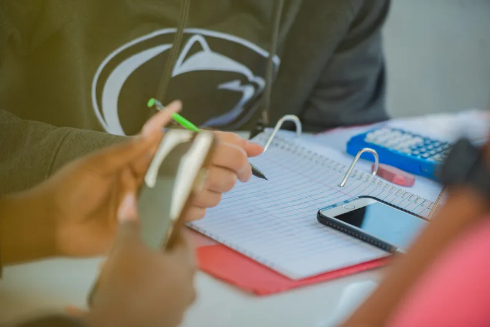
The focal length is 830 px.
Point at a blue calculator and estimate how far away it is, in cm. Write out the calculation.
Location: (402, 150)
Endpoints: (350, 139), (444, 158)
Apparent size = √((444 - 350)² + (158 - 139)²) = 96 px
Actual size ≈ 11.0 cm
Distance from the camera = focal length × actual size / apparent size = 830 × 11.0 / 96 = 95.1 cm
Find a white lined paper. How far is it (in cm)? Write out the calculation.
Location: (294, 212)
Endpoints: (189, 225), (430, 202)
Apparent size = √((430 - 189)² + (225 - 202)²) = 242 px
Actual size ≈ 21.8 cm
Distance from the camera = focal length × actual size / apparent size = 830 × 21.8 / 242 = 74.8 cm
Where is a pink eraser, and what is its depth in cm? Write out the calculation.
Location: (394, 175)
Endpoints: (371, 166), (414, 182)
Apparent size = √((414 - 371)² + (182 - 166)²) = 46 px
Actual size ≈ 5.0 cm
Distance from the camera = focal length × actual size / apparent size = 830 × 5.0 / 46 = 90.2 cm
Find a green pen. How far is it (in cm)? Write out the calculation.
Location: (193, 128)
Endpoints: (149, 99), (266, 179)
Apparent size = √((266 - 149)² + (179 - 99)²) = 142 px
Actual size ≈ 13.1 cm
Distance from the camera = focal length × actual size / apparent size = 830 × 13.1 / 142 = 76.6 cm
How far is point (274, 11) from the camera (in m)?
1.007
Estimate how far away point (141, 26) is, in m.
0.927
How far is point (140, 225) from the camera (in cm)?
58.4
